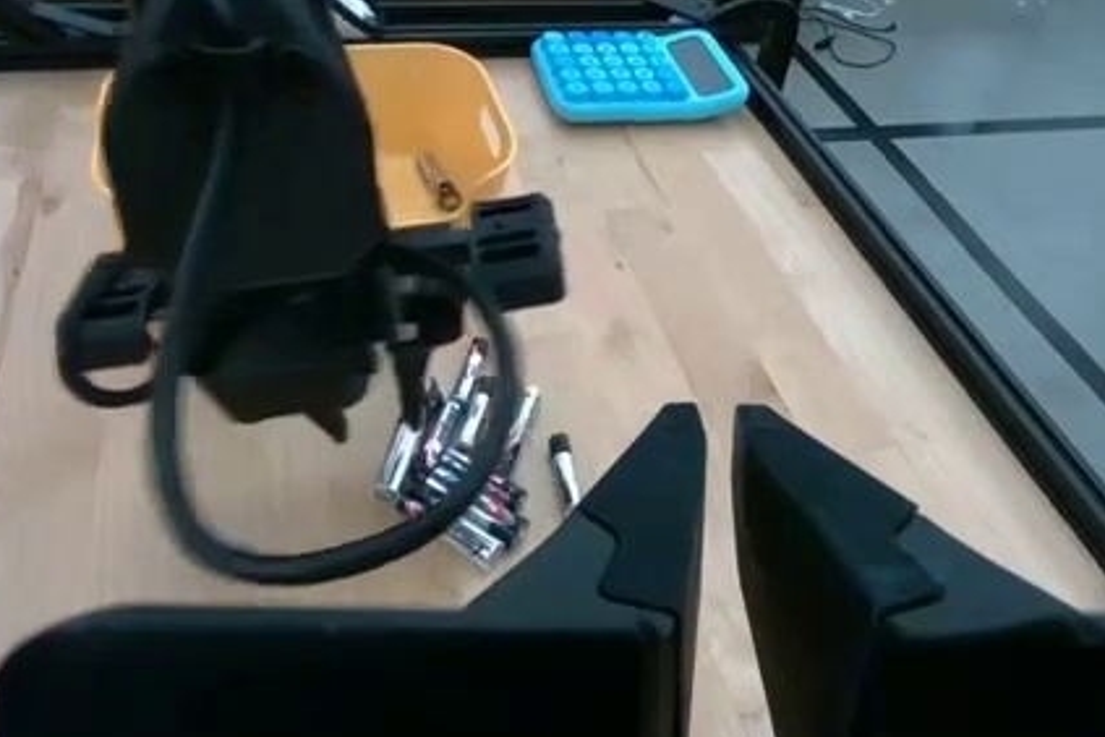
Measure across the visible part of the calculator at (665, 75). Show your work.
True span ≈ 16.0 cm
Opposite edges: (539, 78), (741, 74)
Span in the image = √((741 - 539)² + (78 - 74)²) = 202 px
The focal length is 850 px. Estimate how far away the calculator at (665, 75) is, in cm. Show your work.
Depth = focal length × true span / span in the image = 850 × 16.0 / 202 = 67.3 cm
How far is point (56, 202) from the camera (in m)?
0.49
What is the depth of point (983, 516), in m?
0.42
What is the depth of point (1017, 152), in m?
2.43
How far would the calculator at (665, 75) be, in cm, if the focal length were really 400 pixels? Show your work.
Depth = focal length × true span / span in the image = 400 × 16.0 / 202 = 31.7 cm
